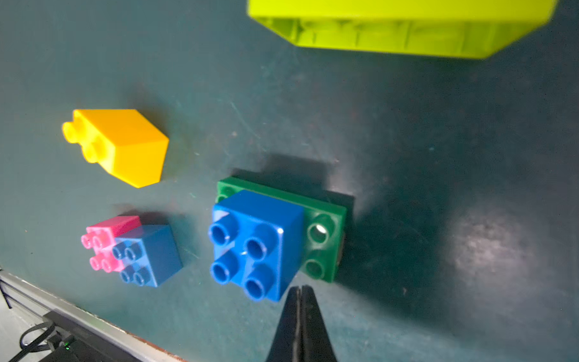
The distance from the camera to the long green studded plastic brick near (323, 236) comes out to 9.2 cm.
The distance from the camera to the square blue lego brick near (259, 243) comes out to 7.6 cm.
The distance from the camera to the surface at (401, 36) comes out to 6.8 cm.
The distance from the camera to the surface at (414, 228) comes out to 8.5 cm.
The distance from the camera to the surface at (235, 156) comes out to 11.4 cm.
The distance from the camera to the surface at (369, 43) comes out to 7.4 cm.
